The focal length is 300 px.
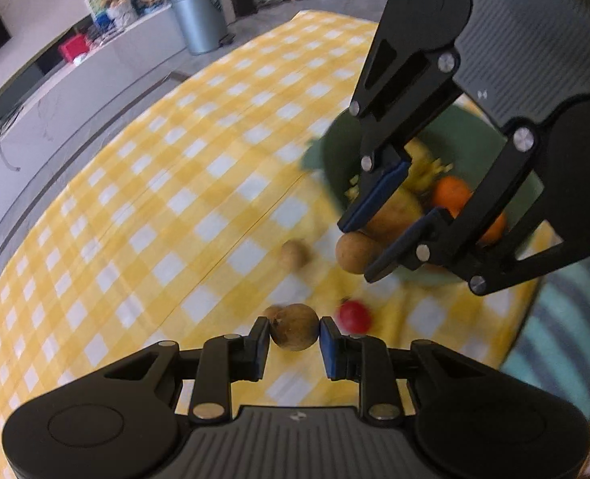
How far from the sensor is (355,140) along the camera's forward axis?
27.0 cm

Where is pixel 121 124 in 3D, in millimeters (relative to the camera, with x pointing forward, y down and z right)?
(1127, -533, -789)

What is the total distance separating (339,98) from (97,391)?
41.7cm

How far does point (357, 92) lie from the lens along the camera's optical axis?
0.122m

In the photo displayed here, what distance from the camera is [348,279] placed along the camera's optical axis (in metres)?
0.261

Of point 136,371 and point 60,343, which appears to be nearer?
point 136,371

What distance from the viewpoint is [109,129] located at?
112.5cm

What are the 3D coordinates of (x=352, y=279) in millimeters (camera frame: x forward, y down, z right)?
(260, 35, 51)

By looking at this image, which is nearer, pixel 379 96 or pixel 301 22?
pixel 379 96

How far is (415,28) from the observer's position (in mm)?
85

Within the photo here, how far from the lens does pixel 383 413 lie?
57mm

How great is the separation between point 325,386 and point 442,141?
27.0 cm

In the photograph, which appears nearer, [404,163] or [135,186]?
[404,163]

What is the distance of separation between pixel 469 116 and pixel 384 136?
208 millimetres

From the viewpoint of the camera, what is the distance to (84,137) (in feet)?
3.729

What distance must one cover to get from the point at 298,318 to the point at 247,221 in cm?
16.9

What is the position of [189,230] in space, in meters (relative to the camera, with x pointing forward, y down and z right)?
(0.305, -0.010, -0.111)

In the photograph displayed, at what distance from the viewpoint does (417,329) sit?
0.761 ft

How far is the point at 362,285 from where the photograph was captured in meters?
0.256

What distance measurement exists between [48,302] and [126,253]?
0.142 metres

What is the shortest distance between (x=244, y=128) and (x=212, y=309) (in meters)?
0.233

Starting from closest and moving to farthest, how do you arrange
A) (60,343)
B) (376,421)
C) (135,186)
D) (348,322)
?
(376,421) → (348,322) → (60,343) → (135,186)

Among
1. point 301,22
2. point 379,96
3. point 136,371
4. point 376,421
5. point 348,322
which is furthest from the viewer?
point 301,22
